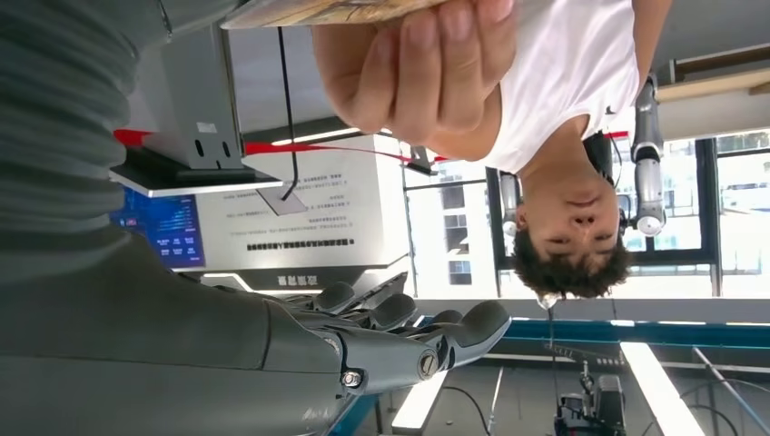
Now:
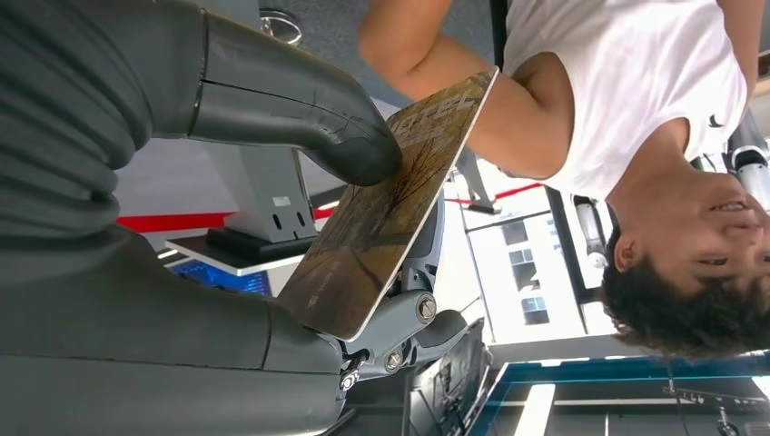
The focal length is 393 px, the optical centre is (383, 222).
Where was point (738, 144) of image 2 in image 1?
[641, 140]
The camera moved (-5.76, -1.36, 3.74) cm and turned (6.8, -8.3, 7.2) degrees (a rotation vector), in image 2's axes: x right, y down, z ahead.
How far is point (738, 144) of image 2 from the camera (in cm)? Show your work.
Match in image 1: (641, 140)
Lens distortion: small
Corrected for the turn = (641, 140) rotated by (-6.8, 8.3, -7.2) degrees = (713, 143)
Disparity in x = 713 - 738 = -25 px
Pixels from centre = 713 - 383 = 330 px
Depth = (focal length · move right - pixels from centre · move ahead) / disparity = (393 · (-5.76) - 330 · 3.74) / (-25) = (-2263.68 - 1234.2) / (-25) = -3497.88 / (-25) = 139.9 cm
